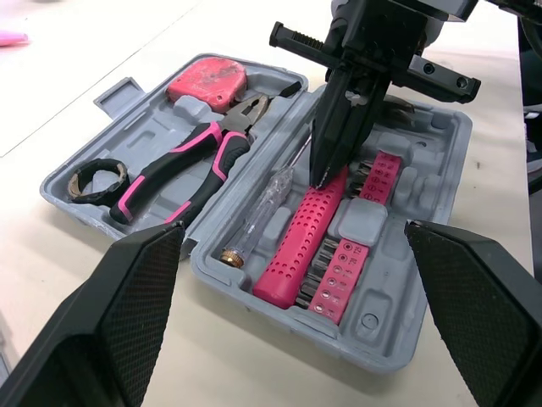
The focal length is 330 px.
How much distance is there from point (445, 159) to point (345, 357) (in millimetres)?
147

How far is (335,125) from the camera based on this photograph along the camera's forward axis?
0.190 metres

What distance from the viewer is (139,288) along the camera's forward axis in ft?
0.226

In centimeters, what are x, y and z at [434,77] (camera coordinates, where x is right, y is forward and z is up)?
(8.7, 17.4, 6.6)

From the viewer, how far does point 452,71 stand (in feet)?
0.571

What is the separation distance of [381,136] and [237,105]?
117 millimetres

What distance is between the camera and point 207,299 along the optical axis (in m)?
0.195

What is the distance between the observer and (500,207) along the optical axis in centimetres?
21.3

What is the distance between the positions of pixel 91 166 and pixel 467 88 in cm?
24.7

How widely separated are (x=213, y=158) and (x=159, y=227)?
6.45 inches

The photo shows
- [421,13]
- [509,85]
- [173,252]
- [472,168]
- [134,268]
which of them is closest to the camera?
[134,268]

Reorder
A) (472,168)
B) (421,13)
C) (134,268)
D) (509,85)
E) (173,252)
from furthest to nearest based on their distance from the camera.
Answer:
(509,85)
(472,168)
(421,13)
(173,252)
(134,268)

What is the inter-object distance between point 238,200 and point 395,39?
0.122m

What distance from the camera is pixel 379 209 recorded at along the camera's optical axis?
19.4 centimetres

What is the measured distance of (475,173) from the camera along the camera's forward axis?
0.234 meters

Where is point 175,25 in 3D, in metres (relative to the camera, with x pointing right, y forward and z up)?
(-0.126, 0.445, 0.240)

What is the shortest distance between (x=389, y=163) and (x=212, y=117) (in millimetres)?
144

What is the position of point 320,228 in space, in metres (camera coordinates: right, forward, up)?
(0.029, 0.189, -0.014)

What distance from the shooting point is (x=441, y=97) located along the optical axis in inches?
7.20

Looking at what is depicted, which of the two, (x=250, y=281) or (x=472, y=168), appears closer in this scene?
(x=250, y=281)

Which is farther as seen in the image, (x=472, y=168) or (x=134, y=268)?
(x=472, y=168)

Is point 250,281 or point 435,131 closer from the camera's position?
point 250,281

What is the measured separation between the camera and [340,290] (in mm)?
167
